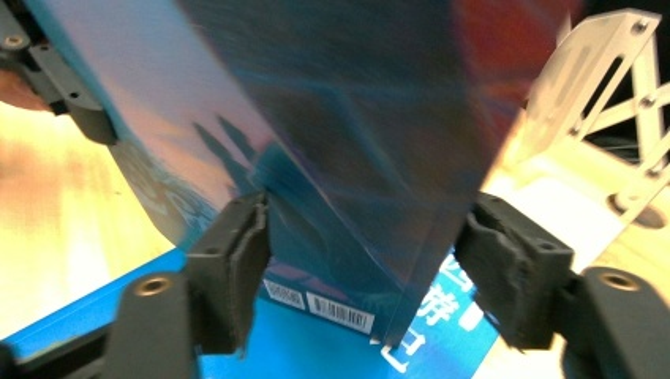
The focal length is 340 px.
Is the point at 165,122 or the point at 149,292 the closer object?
the point at 149,292

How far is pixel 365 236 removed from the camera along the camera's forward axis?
0.378 feet

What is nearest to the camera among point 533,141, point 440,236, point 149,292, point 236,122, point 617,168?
point 149,292

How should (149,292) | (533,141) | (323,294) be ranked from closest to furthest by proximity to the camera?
1. (149,292)
2. (323,294)
3. (533,141)

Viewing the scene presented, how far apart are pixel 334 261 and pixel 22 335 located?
0.16 metres

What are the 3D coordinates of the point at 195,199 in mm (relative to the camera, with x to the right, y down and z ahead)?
(-65, 5, 160)

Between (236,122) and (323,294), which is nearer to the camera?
(236,122)

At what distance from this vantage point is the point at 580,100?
31.6 centimetres

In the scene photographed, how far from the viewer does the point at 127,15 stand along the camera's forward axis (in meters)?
0.09

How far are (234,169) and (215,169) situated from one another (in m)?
0.01

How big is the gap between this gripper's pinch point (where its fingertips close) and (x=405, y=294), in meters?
0.04

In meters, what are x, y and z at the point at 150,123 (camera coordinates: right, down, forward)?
(-0.070, -0.025, 0.131)

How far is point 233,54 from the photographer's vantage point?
86 mm

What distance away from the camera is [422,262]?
100mm

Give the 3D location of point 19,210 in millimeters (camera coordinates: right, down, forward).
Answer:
(-241, 16, 261)

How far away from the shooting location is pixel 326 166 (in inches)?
3.91

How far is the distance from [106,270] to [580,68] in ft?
1.34

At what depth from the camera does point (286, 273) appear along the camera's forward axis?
162 mm

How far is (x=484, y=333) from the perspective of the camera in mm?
184

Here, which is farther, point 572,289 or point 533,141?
point 533,141

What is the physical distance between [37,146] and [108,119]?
254 mm

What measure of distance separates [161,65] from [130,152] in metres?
0.07

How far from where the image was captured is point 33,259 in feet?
0.76

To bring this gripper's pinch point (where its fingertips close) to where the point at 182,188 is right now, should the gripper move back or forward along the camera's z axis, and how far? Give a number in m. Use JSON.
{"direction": "forward", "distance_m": 0.046}

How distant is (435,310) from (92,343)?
171 mm

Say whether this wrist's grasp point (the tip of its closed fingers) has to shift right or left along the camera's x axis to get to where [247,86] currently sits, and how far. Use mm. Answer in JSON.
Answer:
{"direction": "left", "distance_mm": 32}

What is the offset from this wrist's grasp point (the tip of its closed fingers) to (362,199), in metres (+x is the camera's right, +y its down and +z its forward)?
(-0.001, -0.004, -0.023)
